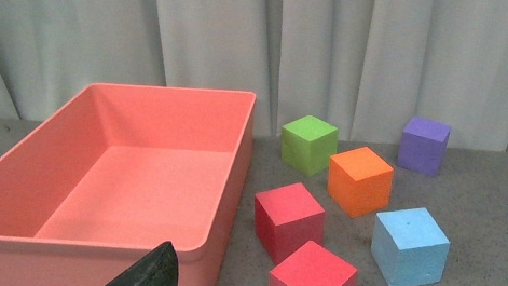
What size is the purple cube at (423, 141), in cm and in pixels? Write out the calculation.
True span ≈ 8.1 cm
Opposite edges: (416, 170), (430, 119)
Span in the image = √((430 - 416)² + (170 - 119)²) = 53 px
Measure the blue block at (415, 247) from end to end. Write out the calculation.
True span ≈ 8.7 cm
Opposite edges: (372, 252), (448, 244)
Span in the image = √((448 - 372)² + (252 - 244)²) = 76 px
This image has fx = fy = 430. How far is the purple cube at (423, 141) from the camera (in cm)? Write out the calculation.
Distance from the camera = focal length · true span / span in the image = 430 · 8.1 / 53 = 65.7 cm
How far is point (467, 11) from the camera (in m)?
0.61
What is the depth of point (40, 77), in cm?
71.3
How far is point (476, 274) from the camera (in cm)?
48.7
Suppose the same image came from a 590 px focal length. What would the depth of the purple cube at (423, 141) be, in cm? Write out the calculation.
Distance from the camera = focal length · true span / span in the image = 590 · 8.1 / 53 = 90.2 cm
